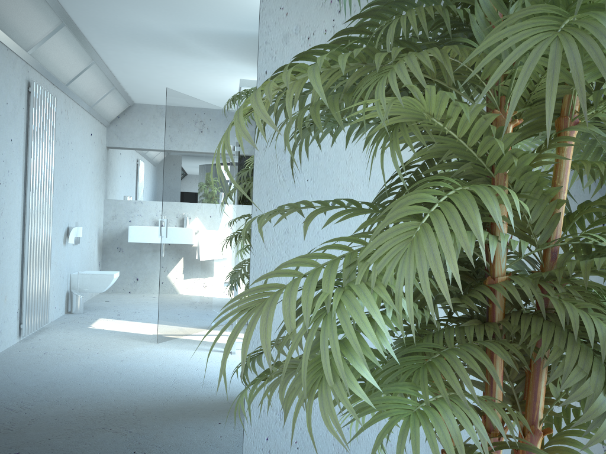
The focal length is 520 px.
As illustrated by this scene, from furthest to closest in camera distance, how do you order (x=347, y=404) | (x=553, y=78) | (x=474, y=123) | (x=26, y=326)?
1. (x=26, y=326)
2. (x=474, y=123)
3. (x=347, y=404)
4. (x=553, y=78)

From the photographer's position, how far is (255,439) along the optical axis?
1879mm

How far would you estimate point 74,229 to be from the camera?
1.79 meters

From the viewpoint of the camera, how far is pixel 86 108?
5.88ft

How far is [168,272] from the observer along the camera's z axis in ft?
6.04

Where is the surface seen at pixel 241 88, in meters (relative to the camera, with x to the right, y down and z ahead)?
(-0.22, -0.49, 1.87)

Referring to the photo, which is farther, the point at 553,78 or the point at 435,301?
the point at 435,301

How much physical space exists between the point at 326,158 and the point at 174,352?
878 millimetres

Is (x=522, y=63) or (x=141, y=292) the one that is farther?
(x=141, y=292)

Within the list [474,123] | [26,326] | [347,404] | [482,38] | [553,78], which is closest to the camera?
[553,78]

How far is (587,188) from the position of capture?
2.07 meters

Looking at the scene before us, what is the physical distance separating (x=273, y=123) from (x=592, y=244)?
1.76 feet

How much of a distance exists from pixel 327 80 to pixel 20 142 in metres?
1.32

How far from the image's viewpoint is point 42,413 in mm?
1783

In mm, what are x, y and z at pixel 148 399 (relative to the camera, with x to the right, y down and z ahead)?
(-542, 604, 1837)

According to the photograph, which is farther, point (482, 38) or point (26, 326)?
point (26, 326)

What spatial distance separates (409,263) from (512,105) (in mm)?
227

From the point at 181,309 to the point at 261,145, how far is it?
0.65 meters

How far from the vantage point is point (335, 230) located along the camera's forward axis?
1914mm

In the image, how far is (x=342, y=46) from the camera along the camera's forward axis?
912 millimetres

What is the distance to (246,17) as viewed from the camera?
6.14 feet

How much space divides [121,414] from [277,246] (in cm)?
80

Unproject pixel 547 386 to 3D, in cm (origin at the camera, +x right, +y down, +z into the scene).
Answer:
(43, 28, 92)
